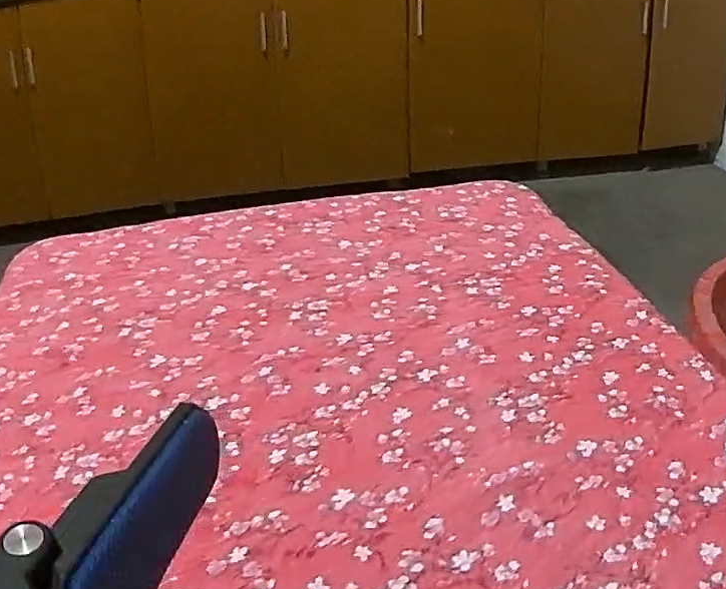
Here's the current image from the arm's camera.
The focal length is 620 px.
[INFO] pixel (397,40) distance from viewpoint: 161.8 cm.
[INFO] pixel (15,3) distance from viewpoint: 140.1 cm.
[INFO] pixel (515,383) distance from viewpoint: 36.4 cm.
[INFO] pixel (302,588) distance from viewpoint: 25.6 cm.
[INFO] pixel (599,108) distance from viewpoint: 178.7 cm.
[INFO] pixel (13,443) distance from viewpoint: 34.1 cm.
